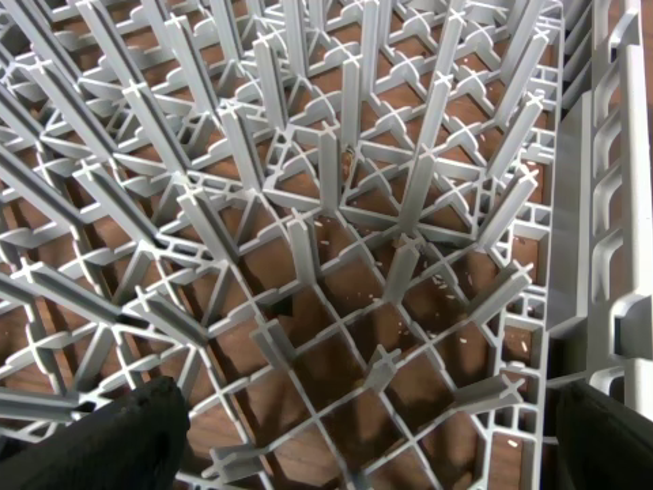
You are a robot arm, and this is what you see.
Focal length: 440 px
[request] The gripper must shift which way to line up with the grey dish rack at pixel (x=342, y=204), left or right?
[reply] To bring the tool in line with the grey dish rack at pixel (x=342, y=204), nudge it left.
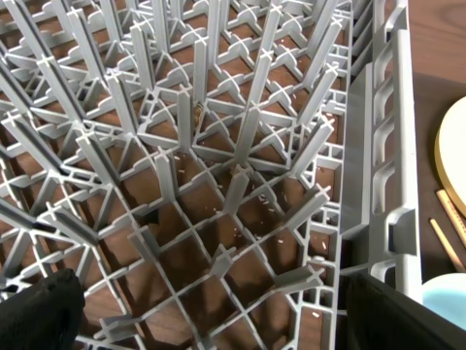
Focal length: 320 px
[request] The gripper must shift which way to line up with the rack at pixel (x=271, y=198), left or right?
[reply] To bring the tool in line with the rack at pixel (x=271, y=198), nudge it right.
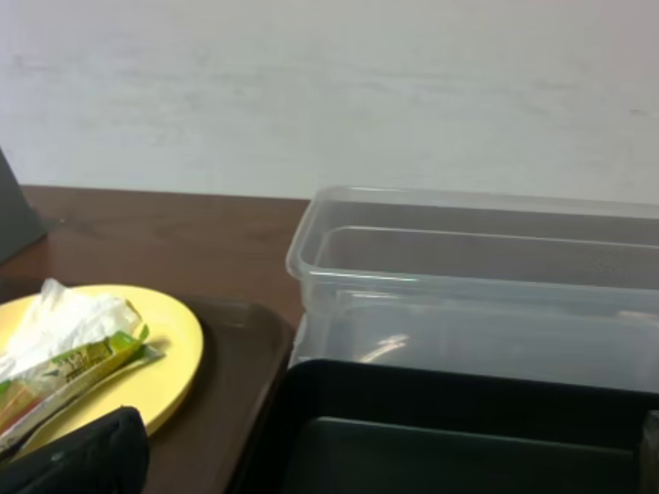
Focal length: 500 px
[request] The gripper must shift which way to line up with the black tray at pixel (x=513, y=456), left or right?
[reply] To bring the tool in line with the black tray at pixel (x=513, y=456), nudge it right.
